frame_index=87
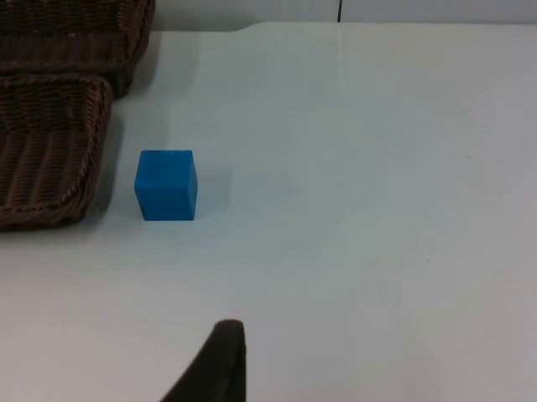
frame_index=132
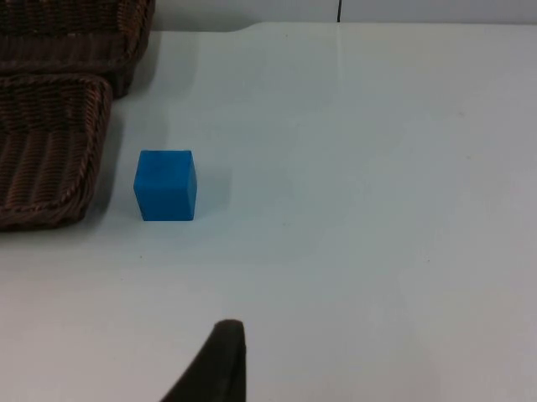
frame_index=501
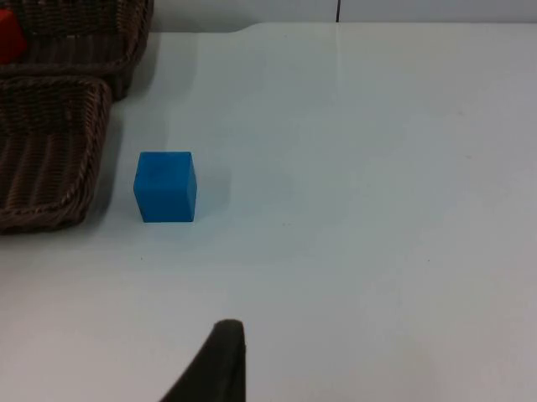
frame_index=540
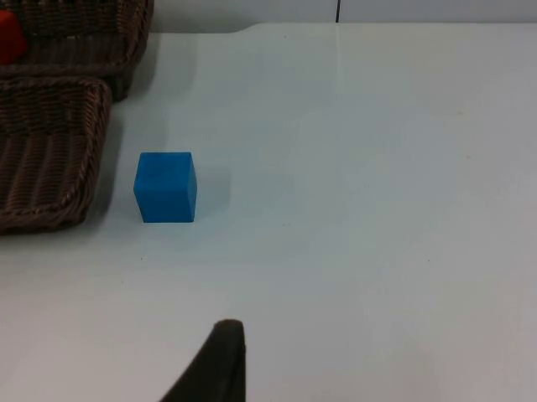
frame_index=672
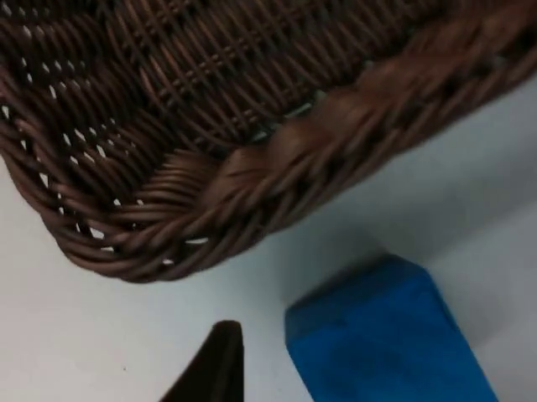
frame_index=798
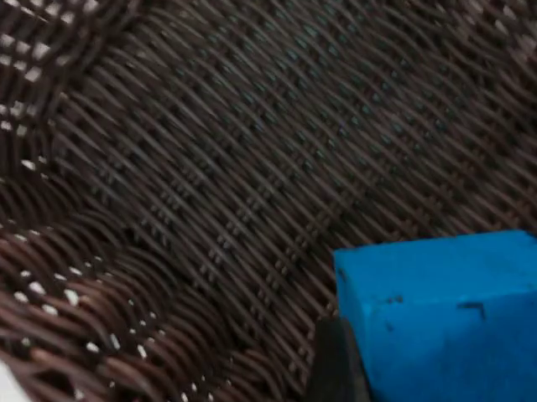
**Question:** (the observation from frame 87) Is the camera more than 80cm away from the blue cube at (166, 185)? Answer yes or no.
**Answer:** No.

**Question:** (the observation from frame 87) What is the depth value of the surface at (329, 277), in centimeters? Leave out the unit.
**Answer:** 45.8

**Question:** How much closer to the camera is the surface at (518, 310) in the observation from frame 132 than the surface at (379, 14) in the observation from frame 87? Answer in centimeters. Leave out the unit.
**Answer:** 28.9

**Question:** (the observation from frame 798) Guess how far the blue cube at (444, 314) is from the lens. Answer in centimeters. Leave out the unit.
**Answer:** 9.3

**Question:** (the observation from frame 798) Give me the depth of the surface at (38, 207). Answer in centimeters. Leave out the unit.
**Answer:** 16.0

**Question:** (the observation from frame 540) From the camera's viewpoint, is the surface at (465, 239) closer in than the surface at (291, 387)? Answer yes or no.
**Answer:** No.

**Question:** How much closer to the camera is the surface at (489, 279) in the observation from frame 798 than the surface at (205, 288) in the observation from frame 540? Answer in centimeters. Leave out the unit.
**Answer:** 35.4

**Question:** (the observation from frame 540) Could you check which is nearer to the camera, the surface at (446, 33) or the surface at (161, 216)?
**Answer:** surface at (161, 216)

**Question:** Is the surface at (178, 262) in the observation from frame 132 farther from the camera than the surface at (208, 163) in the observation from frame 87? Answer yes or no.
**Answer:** No.

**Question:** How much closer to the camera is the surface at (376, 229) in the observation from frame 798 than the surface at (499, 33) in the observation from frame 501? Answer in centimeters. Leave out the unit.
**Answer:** 53.8

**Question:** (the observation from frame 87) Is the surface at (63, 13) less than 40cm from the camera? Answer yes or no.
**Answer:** No.

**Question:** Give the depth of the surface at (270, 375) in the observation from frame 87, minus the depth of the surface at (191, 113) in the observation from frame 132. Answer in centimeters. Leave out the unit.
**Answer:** -20.6

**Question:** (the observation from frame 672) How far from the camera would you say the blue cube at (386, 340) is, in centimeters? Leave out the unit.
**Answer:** 15.7

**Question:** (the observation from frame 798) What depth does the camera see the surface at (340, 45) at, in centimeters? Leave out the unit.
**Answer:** 18.0

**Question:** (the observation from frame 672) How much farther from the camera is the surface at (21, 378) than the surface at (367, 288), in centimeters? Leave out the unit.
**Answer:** 3.4

